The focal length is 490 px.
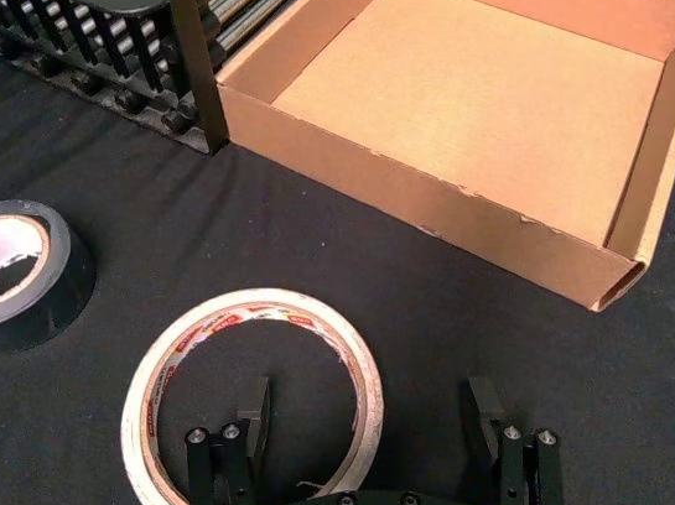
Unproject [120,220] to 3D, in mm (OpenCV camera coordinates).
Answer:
(-103, -15, 234)

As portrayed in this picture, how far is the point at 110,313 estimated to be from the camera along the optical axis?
20.8 cm

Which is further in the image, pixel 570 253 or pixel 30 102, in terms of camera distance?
pixel 30 102

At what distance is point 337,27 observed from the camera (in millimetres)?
306

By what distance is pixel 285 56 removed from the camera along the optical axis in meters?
0.267

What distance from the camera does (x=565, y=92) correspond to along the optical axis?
0.924ft

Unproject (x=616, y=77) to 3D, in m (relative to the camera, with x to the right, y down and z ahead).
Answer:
(0.170, -0.107, 0.289)

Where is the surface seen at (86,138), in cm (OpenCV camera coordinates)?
(-13.5, -6.2, 26.4)

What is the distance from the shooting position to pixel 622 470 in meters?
0.173

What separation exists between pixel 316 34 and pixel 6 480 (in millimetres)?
259

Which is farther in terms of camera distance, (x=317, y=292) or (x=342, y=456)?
(x=317, y=292)

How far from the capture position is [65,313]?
0.201 m

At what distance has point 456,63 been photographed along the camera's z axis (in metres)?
0.296

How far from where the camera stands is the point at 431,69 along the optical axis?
0.292 meters

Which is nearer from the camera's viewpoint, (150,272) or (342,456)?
(342,456)

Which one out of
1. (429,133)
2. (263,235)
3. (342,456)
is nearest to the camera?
(342,456)

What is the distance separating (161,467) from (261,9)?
0.707 ft

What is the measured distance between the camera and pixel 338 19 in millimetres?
303

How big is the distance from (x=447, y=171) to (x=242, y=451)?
0.544ft

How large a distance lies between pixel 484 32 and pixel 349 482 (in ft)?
0.921

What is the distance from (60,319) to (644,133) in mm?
305

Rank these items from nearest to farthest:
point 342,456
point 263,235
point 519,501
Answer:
point 519,501 < point 342,456 < point 263,235

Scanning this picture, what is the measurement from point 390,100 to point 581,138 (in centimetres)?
10.7
